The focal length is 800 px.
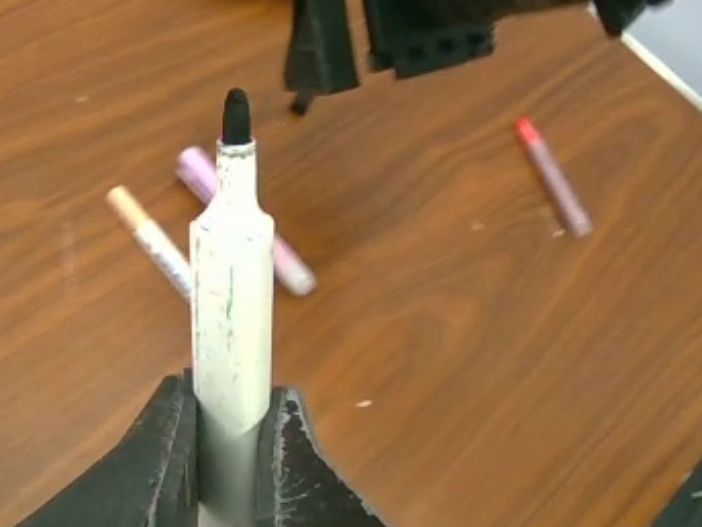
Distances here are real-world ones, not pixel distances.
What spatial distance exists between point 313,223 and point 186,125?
0.109 m

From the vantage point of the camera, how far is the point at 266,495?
0.091 metres

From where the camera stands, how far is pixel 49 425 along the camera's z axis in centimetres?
40.3

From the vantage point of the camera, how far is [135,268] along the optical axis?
46.4 centimetres

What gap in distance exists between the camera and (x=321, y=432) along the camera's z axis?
0.450m

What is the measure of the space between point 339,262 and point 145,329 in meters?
0.133

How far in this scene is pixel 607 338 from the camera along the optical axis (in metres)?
0.550

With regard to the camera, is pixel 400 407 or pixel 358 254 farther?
pixel 358 254

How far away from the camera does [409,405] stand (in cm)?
47.6

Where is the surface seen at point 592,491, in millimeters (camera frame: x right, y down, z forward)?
(143, 136, 487)

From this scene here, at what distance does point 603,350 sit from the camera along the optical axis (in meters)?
0.544

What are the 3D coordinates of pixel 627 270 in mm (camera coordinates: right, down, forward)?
(196, 5, 587)

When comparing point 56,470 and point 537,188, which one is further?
point 537,188

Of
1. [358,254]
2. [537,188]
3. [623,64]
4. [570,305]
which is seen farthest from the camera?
[623,64]

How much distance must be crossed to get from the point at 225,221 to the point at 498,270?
45.1 cm

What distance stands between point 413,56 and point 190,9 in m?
0.246

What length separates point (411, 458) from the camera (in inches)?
18.10

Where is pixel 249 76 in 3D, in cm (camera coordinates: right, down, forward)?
(-7.3, -13.4, 57.0)

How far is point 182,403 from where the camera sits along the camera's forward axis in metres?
0.124

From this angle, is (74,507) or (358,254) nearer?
(74,507)

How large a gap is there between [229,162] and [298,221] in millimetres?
407

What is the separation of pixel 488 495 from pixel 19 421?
264 mm

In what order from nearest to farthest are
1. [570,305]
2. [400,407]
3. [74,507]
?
[74,507], [400,407], [570,305]
